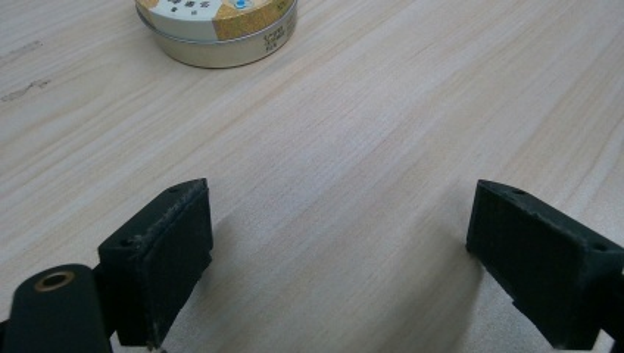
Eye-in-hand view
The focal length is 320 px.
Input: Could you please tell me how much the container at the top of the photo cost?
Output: Sorry, the photo can't show that.
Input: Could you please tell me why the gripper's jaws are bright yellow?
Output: They're actually black, not yellow.
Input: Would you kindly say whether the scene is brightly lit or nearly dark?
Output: It's fairly brightly lit.
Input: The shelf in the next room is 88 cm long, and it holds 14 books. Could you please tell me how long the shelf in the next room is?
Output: It's 88 cm long.
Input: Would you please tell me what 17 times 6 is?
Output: It's 102.
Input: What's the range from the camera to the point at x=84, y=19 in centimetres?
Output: roughly 15.4 cm
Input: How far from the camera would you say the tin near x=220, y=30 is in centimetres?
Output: roughly 12.1 cm
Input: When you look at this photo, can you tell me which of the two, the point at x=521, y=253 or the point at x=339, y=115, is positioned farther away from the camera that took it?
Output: the point at x=339, y=115
